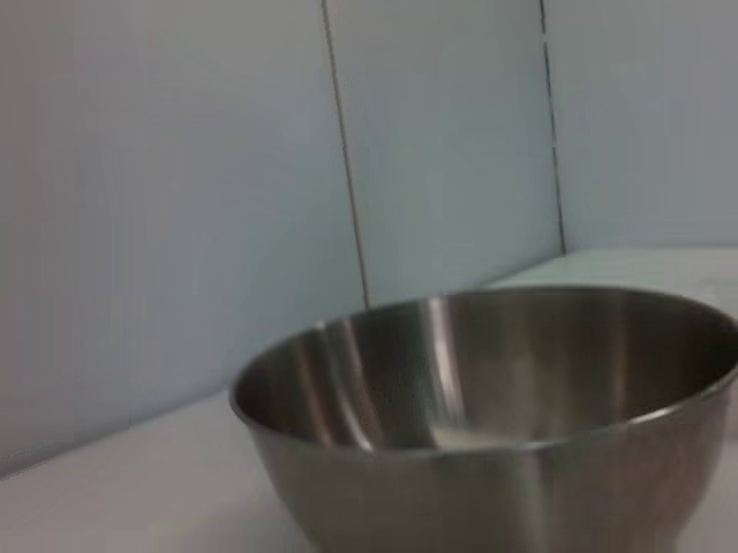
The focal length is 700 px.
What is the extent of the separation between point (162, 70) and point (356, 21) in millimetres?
219

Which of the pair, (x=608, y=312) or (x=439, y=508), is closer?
(x=439, y=508)

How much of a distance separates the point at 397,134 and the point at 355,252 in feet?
0.444

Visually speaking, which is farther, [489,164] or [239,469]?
[489,164]

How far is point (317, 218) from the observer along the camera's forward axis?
2.181 ft

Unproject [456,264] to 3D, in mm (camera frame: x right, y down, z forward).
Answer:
(110, -17, 811)

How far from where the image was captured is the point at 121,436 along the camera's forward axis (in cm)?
52.5

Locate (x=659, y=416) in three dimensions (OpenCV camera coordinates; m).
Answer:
(0.091, 0.042, 0.217)

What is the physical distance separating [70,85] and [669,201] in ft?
2.191

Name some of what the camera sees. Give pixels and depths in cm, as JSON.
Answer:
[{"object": "pale panelled wall", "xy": [173, 196], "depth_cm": 56.2}]

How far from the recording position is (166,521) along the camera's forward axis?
1.267ft

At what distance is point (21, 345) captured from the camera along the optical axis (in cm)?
49.4

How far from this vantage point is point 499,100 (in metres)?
0.846

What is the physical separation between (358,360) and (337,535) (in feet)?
0.483

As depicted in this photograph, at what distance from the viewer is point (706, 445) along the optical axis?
233 millimetres

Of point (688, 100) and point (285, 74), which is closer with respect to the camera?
point (285, 74)

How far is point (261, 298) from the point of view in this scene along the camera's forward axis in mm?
626

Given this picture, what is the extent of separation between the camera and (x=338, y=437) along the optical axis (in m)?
0.369
